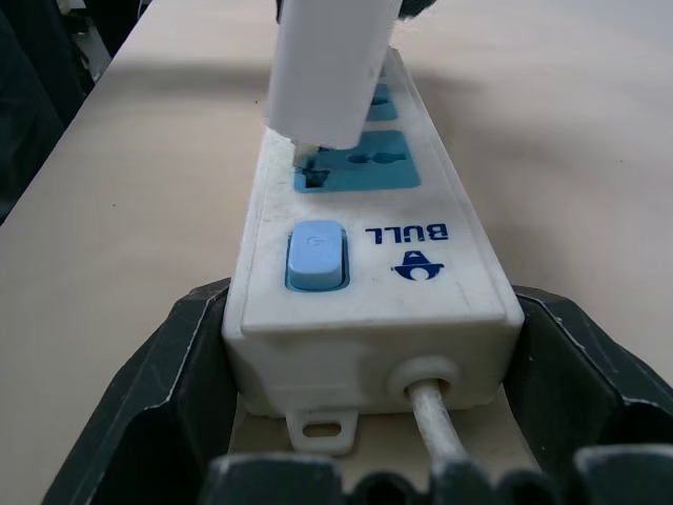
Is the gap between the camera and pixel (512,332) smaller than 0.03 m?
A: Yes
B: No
B: No
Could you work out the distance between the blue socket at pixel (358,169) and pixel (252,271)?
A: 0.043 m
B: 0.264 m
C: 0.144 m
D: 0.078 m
A: 0.043 m
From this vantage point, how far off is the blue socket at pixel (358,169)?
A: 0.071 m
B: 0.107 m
B: 0.107 m
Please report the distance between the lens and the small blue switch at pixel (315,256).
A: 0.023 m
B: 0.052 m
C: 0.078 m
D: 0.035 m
C: 0.078 m
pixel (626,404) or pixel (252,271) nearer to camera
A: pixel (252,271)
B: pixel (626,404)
B: pixel (626,404)
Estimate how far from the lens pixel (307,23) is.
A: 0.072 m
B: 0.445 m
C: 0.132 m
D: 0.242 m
A: 0.072 m
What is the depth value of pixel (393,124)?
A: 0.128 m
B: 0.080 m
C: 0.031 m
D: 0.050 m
A: 0.128 m
